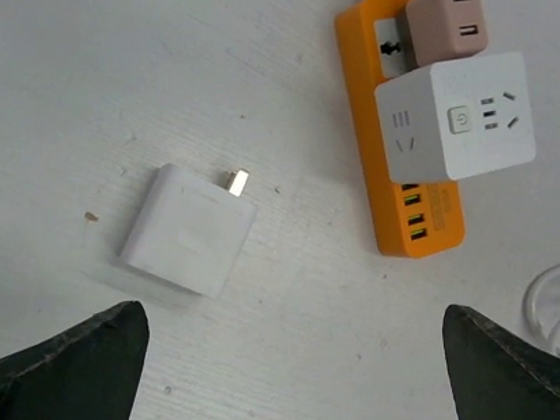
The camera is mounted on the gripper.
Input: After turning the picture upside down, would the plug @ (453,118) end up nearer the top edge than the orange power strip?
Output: no
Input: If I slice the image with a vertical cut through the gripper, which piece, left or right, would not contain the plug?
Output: left
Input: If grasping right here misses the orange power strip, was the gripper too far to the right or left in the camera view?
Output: left
